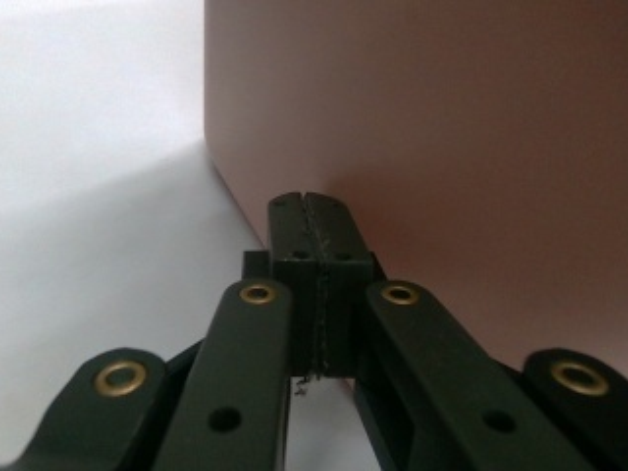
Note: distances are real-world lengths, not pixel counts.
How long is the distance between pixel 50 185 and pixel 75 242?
0.136ft

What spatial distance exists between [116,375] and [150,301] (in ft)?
0.507

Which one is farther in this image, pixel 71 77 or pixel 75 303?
pixel 71 77

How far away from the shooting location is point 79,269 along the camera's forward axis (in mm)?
203

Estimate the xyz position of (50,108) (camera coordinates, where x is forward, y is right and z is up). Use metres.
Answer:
(0.253, -0.166, 0.080)

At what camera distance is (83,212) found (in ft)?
0.723

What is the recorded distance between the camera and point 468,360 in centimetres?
6.4

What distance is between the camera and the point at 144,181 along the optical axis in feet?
0.795

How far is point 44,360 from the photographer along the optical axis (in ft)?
0.582

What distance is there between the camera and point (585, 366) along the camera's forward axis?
6.4cm

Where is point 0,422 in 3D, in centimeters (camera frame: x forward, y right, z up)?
(16.1, -12.7, -7.6)

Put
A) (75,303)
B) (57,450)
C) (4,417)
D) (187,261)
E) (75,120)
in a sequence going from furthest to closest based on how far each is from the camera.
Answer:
1. (75,120)
2. (187,261)
3. (75,303)
4. (4,417)
5. (57,450)

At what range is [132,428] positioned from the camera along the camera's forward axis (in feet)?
0.163

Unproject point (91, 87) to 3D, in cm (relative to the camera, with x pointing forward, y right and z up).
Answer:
(27.2, -14.9, 9.9)

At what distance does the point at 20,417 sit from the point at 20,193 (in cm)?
11.8

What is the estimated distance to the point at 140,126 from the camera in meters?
0.265

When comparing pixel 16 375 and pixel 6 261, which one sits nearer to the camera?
pixel 16 375

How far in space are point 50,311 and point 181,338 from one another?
6.3cm

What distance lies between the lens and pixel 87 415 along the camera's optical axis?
0.051m

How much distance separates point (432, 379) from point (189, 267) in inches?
7.05

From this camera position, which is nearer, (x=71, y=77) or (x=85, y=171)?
(x=85, y=171)

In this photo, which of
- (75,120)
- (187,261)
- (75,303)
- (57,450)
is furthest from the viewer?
(75,120)
